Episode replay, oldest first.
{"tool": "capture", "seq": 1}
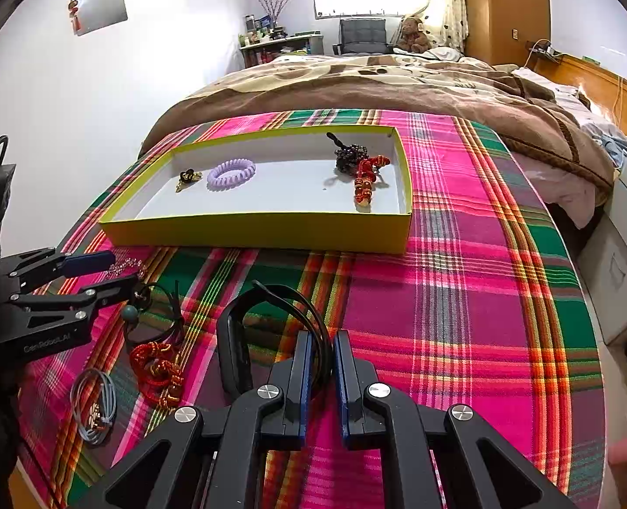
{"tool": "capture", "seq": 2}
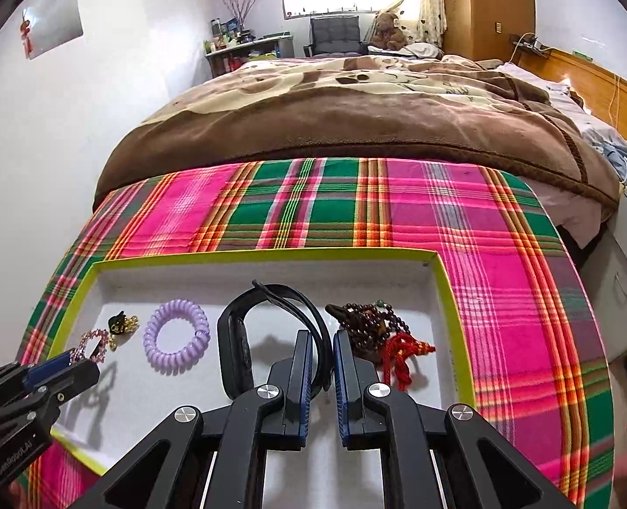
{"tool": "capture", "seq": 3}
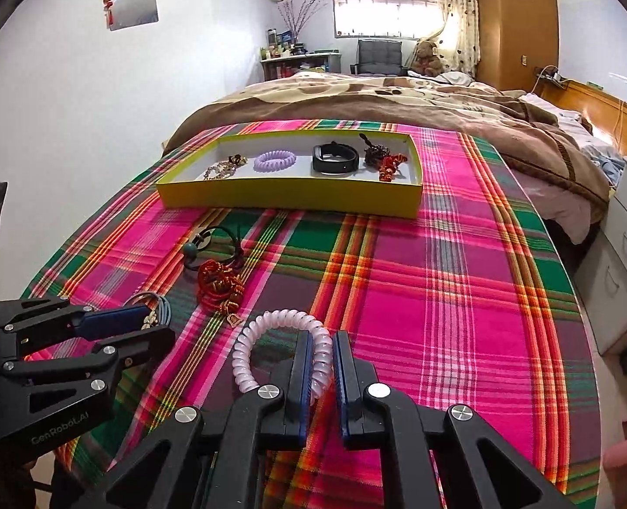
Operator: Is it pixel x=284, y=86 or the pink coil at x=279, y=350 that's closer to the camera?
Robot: The pink coil at x=279, y=350.
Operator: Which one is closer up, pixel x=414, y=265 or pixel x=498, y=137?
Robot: Pixel x=414, y=265.
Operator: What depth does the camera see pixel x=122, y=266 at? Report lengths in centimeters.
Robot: Approximately 21.3 centimetres.
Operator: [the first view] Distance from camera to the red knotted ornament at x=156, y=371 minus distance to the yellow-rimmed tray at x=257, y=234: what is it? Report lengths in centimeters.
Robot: Approximately -5.2 centimetres.
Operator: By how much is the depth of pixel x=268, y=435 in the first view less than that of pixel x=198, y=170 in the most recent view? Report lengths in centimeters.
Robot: 27.1 centimetres.
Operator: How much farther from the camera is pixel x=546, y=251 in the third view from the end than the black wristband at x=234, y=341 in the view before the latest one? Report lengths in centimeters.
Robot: 2.9 centimetres.
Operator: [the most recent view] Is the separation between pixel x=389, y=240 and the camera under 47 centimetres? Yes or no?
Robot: Yes.
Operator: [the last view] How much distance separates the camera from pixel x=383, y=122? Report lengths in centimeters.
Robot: Approximately 72.0 centimetres.
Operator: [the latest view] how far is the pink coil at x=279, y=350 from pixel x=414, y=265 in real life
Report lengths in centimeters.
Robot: Approximately 10.9 centimetres.
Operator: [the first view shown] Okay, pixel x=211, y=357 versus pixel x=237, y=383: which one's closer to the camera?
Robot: Pixel x=237, y=383.
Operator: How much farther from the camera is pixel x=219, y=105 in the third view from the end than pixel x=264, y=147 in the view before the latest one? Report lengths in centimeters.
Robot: 18.1 centimetres.
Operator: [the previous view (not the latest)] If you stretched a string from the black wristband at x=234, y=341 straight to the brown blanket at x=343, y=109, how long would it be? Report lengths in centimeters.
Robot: Approximately 61.3 centimetres.
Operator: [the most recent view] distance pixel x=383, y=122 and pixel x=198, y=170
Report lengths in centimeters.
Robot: Approximately 60.5 centimetres.
